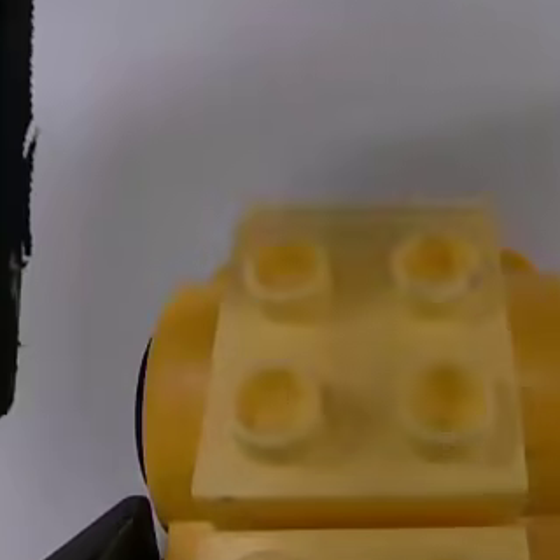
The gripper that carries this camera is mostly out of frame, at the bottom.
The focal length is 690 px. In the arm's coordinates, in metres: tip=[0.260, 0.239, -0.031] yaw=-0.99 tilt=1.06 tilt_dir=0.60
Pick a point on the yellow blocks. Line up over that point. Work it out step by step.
Yellow blocks: at (357, 459)
Going straight down, the gripper lands at: (378, 534)
Error right in the picture ≈ 0.000 m
Error up in the picture ≈ -0.002 m
Picture right, in the arm's axes = (cos(yaw), sin(yaw)) = (cos(-0.99), sin(-0.99)) = (0.549, -0.836)
Picture up, in the arm's axes = (-sin(yaw), cos(yaw)) = (0.836, 0.549)
Move = error right * picture right + error up * picture up = 0.000 * (0.549, -0.836) + (-0.002) * (0.836, 0.549) = (-0.002, -0.001) m
Goal = tip + move = (0.260, 0.239) + (-0.002, -0.001) = (0.258, 0.238) m
Distance to move = sqrt((-0.002)^2 + (-0.001)^2) = 0.002 m
Lined up before the move (within 0.02 m)? 0.002 < 0.02, so yes
